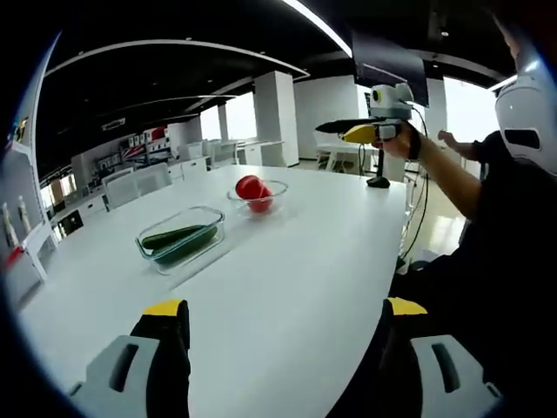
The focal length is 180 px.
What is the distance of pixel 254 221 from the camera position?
17.93 inches

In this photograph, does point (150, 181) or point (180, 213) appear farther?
point (150, 181)

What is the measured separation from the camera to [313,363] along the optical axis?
0.145m

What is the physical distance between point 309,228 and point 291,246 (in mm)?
74

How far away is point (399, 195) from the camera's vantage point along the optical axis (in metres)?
0.540

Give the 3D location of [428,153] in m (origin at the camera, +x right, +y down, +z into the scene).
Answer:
(0.287, -0.117, 0.271)

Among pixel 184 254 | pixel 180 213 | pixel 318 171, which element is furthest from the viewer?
pixel 318 171

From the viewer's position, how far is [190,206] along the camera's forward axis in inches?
23.30

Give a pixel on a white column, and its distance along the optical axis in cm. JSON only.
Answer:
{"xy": [280, 117], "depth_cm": 381.6}

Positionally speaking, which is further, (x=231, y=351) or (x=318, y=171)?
(x=318, y=171)

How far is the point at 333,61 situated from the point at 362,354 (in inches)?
184.45

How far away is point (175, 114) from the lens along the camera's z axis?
17.042 ft

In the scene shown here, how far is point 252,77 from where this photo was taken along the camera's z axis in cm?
379.9

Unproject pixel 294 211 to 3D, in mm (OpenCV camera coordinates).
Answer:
(26, -3, 494)

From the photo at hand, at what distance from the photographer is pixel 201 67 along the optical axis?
8.755ft

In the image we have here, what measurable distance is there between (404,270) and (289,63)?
4382 mm

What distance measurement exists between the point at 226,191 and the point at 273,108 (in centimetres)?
383.1

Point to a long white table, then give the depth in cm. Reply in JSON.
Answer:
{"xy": [287, 279], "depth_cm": 27.2}

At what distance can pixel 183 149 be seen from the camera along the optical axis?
7.536ft
